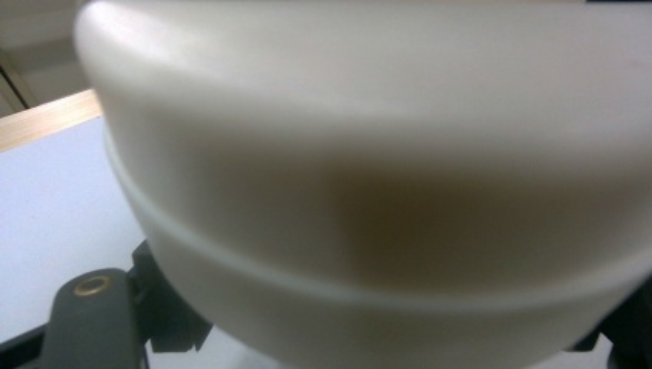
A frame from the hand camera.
Depth estimate for point (40, 86), please. (in inches) No need to be exact. Format: JSON
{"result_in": 42}

how about point (45, 232), is it farther than 10 in from the camera
Format: JSON
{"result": false}

Distance of point (68, 140) from the lens (inches)? No need to be exact. Format: JSON
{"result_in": 8}

Point (45, 232) from point (103, 142), distance (inches)? No need to be exact. Format: JSON
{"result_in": 3}

How far does point (103, 219) lie from the point of view of this shot (inches)? No need to be exact. Format: JSON
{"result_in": 6}

Distance of point (103, 219) relative to point (68, 140) (inches)? No need to be exact. Format: JSON
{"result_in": 3}

Quick one: depth of point (22, 245) (inches)? No need to be exact. Format: JSON
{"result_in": 6}

From this vantage point, how far off is point (103, 142) (inches)? No need to be exact. Format: JSON
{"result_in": 8}

